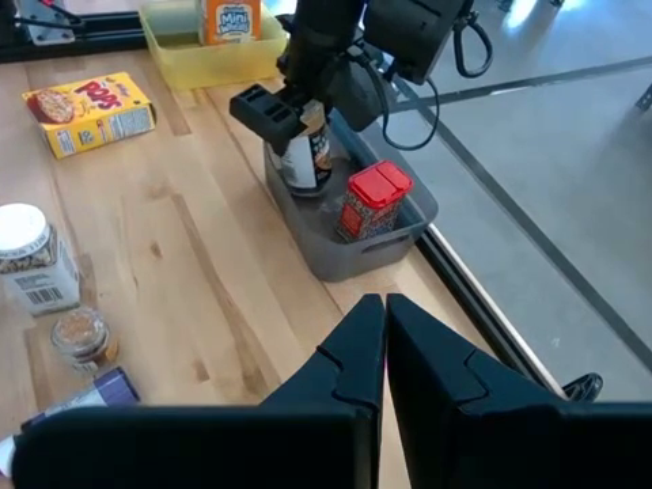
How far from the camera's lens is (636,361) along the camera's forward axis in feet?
4.93

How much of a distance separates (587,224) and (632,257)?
8.80 inches

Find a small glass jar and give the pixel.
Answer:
[76, 332]

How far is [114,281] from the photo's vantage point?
1.470 ft

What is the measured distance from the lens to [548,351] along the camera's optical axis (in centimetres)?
147.4

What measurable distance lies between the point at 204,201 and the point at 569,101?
261.4 cm

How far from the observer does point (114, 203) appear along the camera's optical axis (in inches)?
19.87

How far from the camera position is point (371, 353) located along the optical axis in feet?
0.24

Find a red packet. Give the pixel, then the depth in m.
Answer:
(375, 200), 0.450 m

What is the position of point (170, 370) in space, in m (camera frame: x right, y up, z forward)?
(-0.140, -0.113, 0.406)

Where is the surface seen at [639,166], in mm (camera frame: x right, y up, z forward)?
(1638, 408, 2203)

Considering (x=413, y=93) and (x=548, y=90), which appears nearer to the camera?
(x=413, y=93)

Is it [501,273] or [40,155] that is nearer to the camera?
[40,155]

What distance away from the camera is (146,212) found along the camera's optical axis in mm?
502

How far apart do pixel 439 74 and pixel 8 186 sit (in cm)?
232.4

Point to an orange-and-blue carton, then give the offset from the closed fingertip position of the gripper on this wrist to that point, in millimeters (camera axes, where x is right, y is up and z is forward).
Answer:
[230,21], offset (-148, 326, 504)

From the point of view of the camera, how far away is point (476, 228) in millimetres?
1762

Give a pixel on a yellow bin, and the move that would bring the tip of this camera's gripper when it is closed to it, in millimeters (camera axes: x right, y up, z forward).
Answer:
(189, 30), offset (-229, 353, 590)

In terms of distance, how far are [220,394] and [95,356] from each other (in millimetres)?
108

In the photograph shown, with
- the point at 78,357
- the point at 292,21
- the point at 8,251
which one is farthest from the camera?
the point at 292,21

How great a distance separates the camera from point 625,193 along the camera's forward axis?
2057mm
